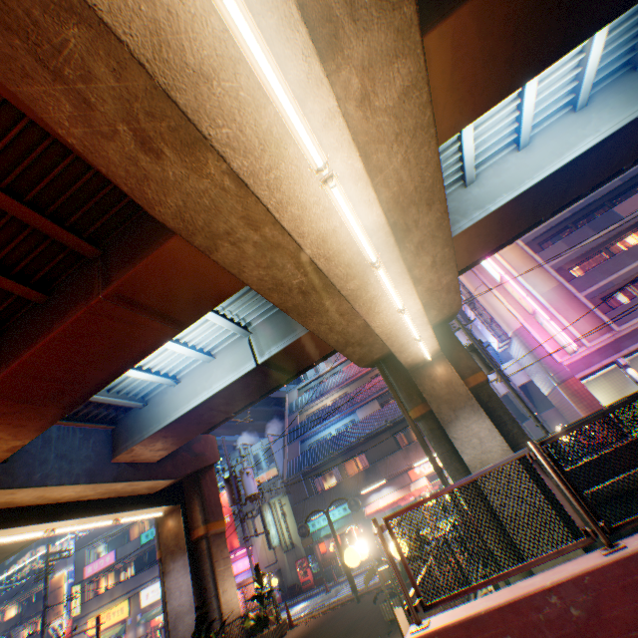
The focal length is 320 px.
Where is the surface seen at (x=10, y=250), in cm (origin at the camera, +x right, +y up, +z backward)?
(-637, 141, -658)

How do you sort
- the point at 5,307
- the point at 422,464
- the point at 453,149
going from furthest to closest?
the point at 422,464 → the point at 453,149 → the point at 5,307

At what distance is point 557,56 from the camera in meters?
6.17

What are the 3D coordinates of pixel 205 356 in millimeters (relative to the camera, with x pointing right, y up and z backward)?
(-4076, -1347, -11492)

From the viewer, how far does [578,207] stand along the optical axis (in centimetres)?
2500

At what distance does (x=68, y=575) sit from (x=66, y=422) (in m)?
42.8

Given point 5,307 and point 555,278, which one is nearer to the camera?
point 5,307

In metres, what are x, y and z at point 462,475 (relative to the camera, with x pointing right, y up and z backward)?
(5.03, -5.49, -11.23)

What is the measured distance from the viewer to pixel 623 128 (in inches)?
339

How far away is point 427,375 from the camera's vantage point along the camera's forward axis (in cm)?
1260

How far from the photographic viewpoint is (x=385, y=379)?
13992mm

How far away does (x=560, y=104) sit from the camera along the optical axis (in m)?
9.11

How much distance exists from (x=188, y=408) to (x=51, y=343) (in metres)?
5.52

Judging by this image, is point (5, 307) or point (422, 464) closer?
point (5, 307)

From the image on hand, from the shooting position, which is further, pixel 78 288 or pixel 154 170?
pixel 78 288

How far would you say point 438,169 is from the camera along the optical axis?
611 cm

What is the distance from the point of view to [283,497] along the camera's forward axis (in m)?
29.0

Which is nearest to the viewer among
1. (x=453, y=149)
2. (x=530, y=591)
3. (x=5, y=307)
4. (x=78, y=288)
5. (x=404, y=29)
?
(x=530, y=591)

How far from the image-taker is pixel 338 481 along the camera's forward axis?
86.0 feet

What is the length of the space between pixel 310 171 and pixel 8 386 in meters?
8.36

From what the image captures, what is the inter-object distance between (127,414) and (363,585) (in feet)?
49.7

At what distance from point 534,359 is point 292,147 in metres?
25.4

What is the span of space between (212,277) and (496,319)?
24.7 m
